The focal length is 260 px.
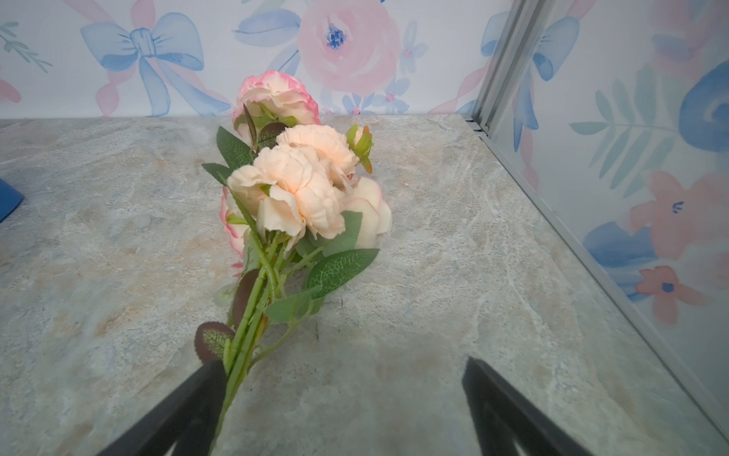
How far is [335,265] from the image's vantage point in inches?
6.20

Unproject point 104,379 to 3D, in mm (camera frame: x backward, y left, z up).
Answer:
(-158, 151, -88)

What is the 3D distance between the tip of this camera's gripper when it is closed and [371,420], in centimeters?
7.9

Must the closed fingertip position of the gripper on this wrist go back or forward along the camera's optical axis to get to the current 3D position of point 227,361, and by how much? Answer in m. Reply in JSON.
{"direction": "forward", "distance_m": 0.028}

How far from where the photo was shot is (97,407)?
149 millimetres

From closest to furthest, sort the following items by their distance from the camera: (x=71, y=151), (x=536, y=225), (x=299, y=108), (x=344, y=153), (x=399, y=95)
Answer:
(x=344, y=153) → (x=299, y=108) → (x=536, y=225) → (x=71, y=151) → (x=399, y=95)

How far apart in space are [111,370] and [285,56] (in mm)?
374

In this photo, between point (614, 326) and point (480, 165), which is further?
point (480, 165)

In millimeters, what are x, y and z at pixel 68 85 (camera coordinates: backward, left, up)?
(-353, 390, 185)

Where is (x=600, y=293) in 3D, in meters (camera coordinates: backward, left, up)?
(-0.210, -0.208, -0.050)

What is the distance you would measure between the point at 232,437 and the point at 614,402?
0.768 feet

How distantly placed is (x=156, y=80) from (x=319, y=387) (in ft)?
1.43

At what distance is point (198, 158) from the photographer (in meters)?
0.31

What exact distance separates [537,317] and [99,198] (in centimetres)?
41.1

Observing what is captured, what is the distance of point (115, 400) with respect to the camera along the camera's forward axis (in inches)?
5.95

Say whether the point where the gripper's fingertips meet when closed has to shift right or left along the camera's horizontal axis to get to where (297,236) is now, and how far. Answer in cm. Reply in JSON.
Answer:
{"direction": "left", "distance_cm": 3.2}

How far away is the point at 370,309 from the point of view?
19.3cm

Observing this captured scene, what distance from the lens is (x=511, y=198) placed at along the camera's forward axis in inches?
11.11

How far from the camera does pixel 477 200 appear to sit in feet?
0.91

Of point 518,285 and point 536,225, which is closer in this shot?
point 518,285

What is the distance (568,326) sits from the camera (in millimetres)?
191

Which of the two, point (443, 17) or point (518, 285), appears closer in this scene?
point (518, 285)

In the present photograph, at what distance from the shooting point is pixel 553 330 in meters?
0.19

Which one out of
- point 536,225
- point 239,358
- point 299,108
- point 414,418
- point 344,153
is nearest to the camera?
point 239,358

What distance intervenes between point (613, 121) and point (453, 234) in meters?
0.21

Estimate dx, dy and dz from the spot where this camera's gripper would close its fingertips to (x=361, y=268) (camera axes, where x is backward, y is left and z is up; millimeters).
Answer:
(-68, -7, 27)

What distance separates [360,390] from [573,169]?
0.35m
